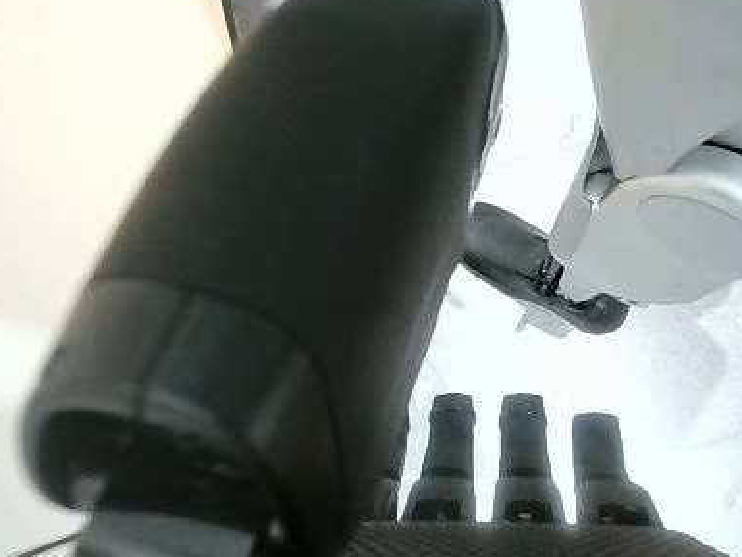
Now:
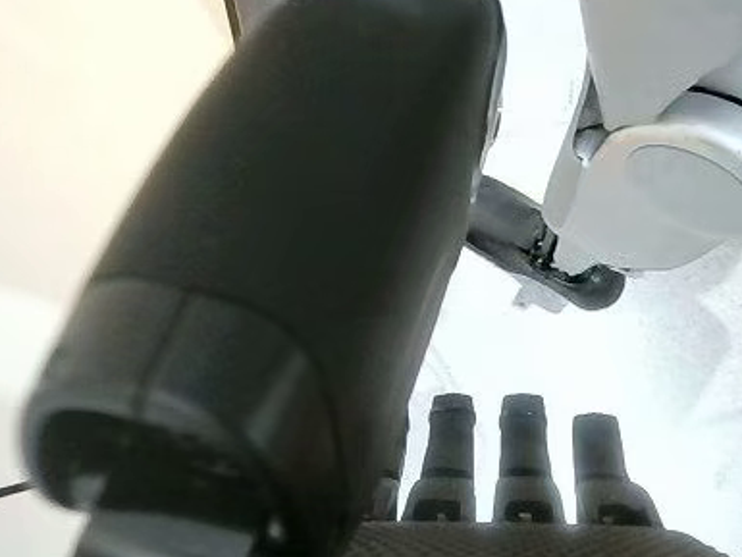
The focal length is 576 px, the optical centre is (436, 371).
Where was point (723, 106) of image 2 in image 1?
[734, 160]
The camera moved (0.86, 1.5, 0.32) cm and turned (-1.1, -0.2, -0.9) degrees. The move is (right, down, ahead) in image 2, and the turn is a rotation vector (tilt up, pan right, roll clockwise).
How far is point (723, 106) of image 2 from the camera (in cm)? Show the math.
Same point in image 1: (734, 160)
Lens distortion: small
With the camera's turn undone = (734, 160) rotated by (1.1, 0.2, 0.9) degrees = (742, 152)
Parallax in y = 152 - 106 = 46 px
Pixels from centre = 152 - 371 = -219 px
Depth = (focal length · move down - pixels from centre · move ahead) / parallax = (576 · 1.5 - (-219) · 0.32) / 46 = (864 - (-70.08)) / 46 = 934.08 / 46 = 20.3 cm
